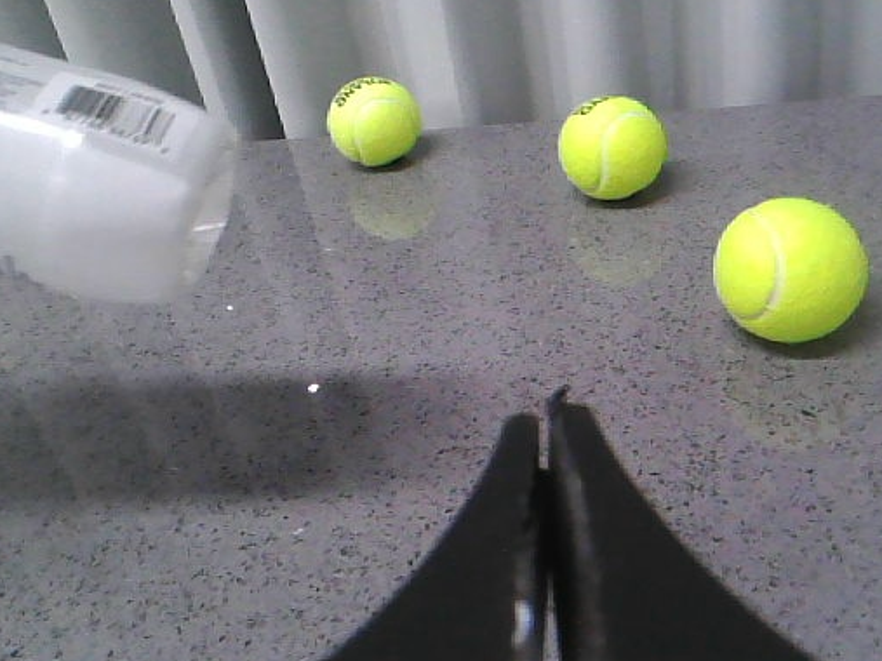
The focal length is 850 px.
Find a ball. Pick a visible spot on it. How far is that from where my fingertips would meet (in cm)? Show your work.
Where the fingertips would meet: at (555, 474), depth ≈ 11.7 cm
Ball: at (788, 260), depth ≈ 36.7 cm
Ahead = object depth − fingertip depth = 36.7 − 11.7 = 25.0 cm
Right of the fingertips ≈ 10.6 cm
Down from the fingertips ≈ -2.3 cm
Straight-line distance = √(ahead² + right² + down²) = √(25.0² + 10.6² + (-2.3)²) = 27.3 cm
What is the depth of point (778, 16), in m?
0.645
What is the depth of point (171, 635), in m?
0.305
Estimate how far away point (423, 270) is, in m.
0.506
